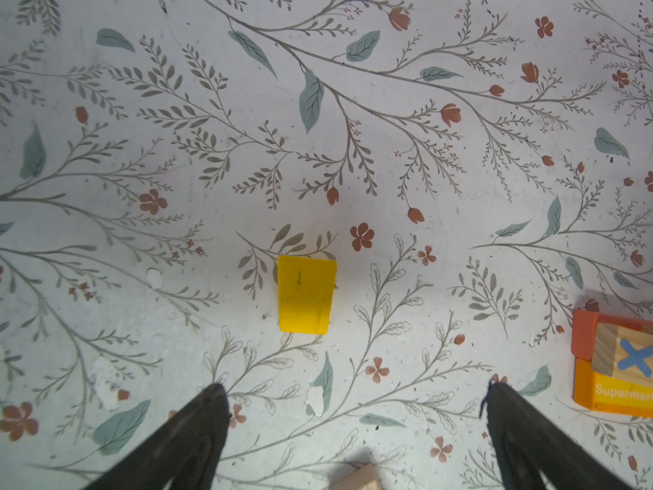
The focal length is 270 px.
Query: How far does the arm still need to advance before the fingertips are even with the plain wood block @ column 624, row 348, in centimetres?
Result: 5.8 cm
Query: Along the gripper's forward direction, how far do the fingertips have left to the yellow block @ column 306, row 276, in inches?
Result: 2.3 in
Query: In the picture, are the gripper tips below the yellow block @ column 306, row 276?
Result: yep
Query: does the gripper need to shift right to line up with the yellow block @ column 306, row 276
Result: nope
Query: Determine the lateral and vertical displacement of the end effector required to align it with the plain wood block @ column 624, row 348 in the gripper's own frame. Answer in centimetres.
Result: 16.0 cm right and 4.0 cm down
